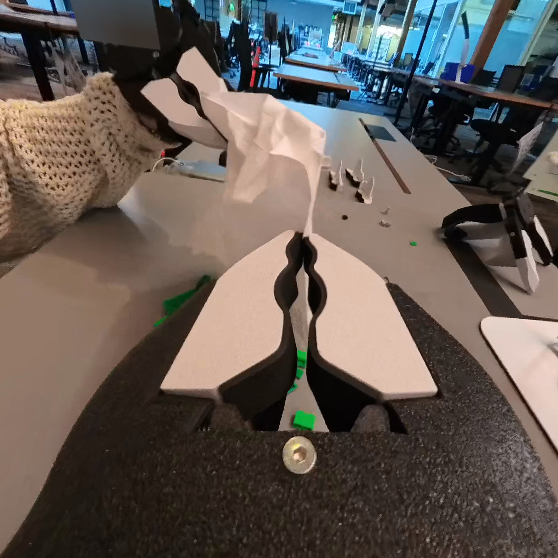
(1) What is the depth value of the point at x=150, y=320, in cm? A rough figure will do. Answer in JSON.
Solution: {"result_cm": 30}
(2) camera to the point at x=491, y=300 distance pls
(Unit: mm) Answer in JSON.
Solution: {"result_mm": 371}
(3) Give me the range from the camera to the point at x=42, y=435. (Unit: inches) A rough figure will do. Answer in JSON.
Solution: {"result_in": 9}
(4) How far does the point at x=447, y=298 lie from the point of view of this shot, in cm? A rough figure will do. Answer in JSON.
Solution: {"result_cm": 37}
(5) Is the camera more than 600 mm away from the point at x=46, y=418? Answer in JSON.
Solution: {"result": false}
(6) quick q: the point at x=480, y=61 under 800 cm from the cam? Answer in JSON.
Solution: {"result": true}
